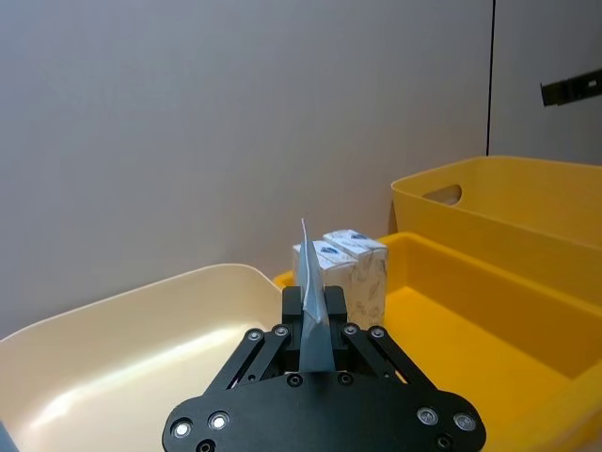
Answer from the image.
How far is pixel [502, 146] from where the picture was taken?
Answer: That's 21.5 inches.
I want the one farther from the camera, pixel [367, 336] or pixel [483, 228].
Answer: Pixel [483, 228] lies farther out.
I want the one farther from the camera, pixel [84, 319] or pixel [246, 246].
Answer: That's pixel [246, 246].
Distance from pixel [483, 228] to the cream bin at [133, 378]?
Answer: About 14.3 inches apart.
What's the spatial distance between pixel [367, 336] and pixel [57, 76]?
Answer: That's roughly 12.4 inches.
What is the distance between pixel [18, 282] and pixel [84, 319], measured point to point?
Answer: Estimated: 2.5 inches.
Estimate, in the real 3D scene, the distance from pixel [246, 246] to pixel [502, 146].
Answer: They're about 16.1 inches apart.
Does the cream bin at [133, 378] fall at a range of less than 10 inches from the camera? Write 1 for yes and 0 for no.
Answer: 0
